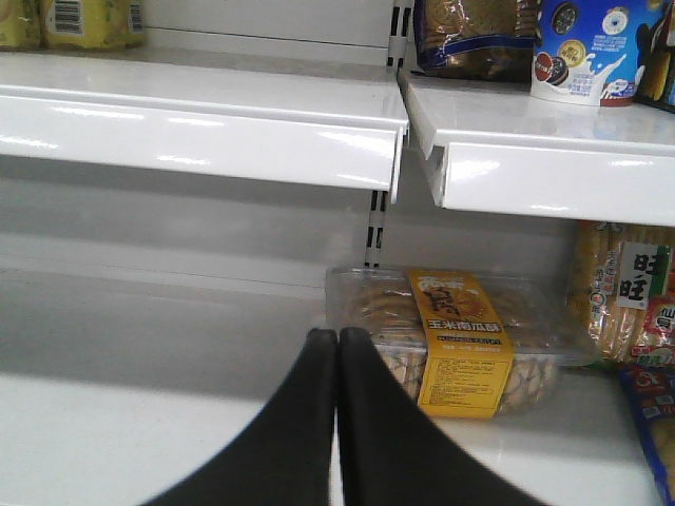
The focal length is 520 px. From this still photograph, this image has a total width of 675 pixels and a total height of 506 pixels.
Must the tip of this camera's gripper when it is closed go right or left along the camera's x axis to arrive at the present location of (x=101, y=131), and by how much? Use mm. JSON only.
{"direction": "left", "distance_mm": 113}

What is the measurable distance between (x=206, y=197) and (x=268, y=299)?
0.15 metres

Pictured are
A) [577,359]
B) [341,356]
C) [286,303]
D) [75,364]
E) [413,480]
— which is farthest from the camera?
[286,303]

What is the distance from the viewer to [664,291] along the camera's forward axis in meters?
0.56

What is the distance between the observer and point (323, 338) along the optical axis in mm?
110

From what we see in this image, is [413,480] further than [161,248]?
No

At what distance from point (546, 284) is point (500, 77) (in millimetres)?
292

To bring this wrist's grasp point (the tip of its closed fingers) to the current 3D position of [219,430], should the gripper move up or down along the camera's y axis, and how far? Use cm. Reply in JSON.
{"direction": "down", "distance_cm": 14.3}

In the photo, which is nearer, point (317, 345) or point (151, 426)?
point (317, 345)

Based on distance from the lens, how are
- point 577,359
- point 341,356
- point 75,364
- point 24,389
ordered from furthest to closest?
point 75,364
point 24,389
point 577,359
point 341,356

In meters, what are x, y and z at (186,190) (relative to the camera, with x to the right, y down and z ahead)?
(-0.186, -0.056, 0.647)

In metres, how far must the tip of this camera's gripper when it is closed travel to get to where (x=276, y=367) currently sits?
0.45

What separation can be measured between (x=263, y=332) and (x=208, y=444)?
6.95 inches

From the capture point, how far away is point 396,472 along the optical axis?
6.5 centimetres

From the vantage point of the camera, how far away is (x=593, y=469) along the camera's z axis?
44.7cm

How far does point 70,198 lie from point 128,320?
0.594 ft

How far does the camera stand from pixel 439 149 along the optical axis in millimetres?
237

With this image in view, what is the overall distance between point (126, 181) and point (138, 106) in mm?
432

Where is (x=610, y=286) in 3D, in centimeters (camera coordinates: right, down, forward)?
(29.1, 5.4, 56.0)

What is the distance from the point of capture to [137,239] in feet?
2.22

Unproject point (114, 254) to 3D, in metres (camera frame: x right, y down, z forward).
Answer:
(-0.291, 0.025, 0.688)

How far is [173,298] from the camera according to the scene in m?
0.67

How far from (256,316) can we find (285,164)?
0.42m

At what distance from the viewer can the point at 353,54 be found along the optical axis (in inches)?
22.39

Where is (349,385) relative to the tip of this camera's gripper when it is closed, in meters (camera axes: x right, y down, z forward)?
(0.002, -0.004, -0.029)

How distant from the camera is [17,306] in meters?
0.63

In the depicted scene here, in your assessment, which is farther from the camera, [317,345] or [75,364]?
[75,364]
